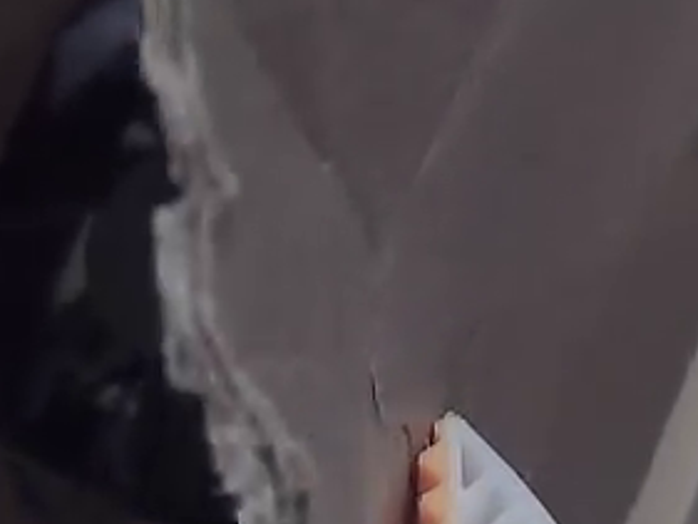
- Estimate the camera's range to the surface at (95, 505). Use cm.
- About 25.5 centimeters from the camera.
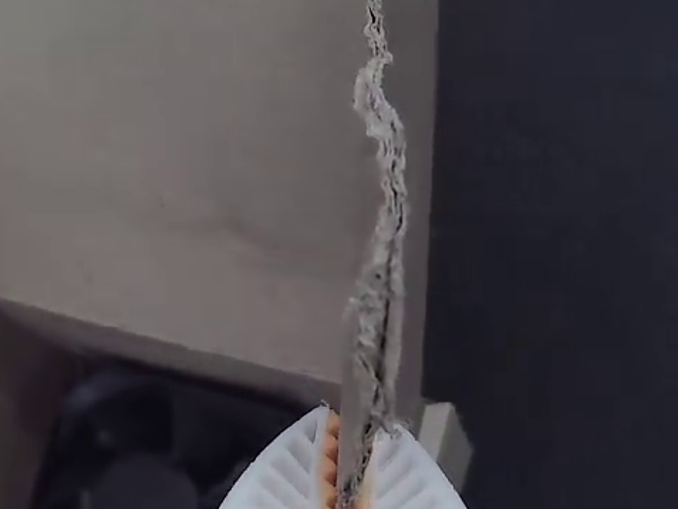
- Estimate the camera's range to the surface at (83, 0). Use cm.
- About 18.2 centimeters from the camera.
